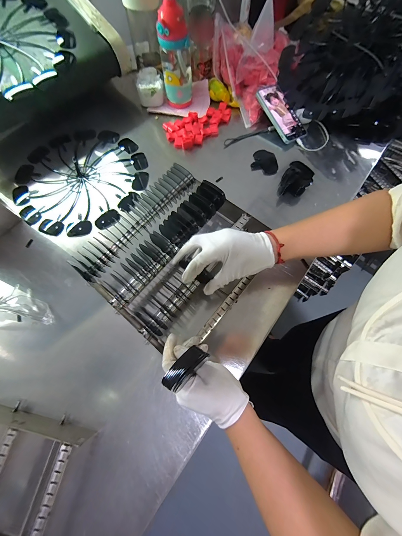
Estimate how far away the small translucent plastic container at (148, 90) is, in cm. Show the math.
Opposite edges: (150, 66), (150, 107)
True size parallel to the image plane ~ 11.7 cm
Size in the image = 107 - 66 = 41 px
Focal length ~ 220 px
Distance = focal length * true size / size in the image = 220 * 11.7 / 41 = 62.8 cm
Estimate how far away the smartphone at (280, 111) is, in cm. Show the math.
Opposite edges: (261, 88), (294, 141)
True size parallel to the image plane ~ 16.4 cm
Size in the image = sqrt((294 - 261)**2 + (141 - 88)**2) = 62 px
Distance = focal length * true size / size in the image = 220 * 16.4 / 62 = 58.2 cm
